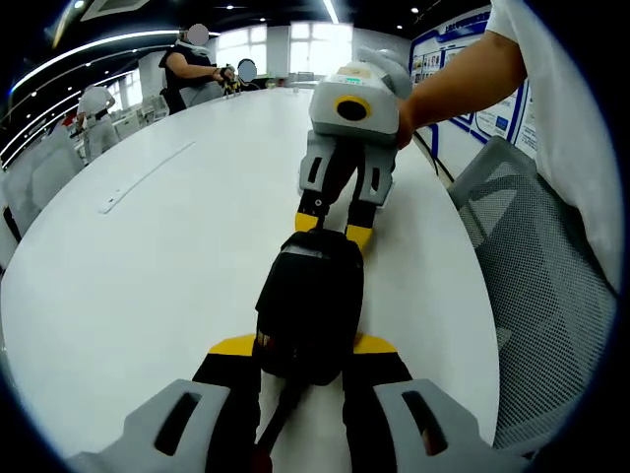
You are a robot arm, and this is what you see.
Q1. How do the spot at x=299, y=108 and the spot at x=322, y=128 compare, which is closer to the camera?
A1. The spot at x=322, y=128

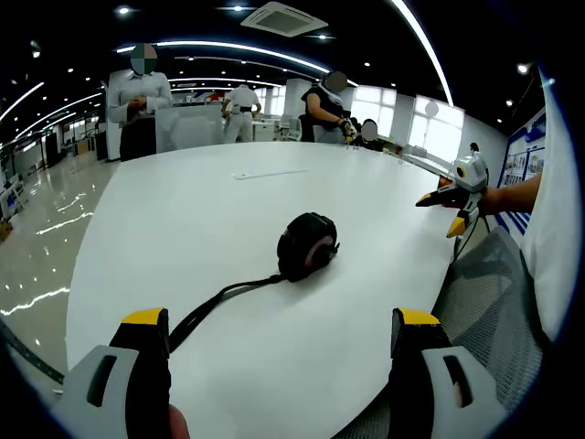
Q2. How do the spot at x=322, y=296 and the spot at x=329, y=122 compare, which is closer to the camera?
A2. The spot at x=322, y=296

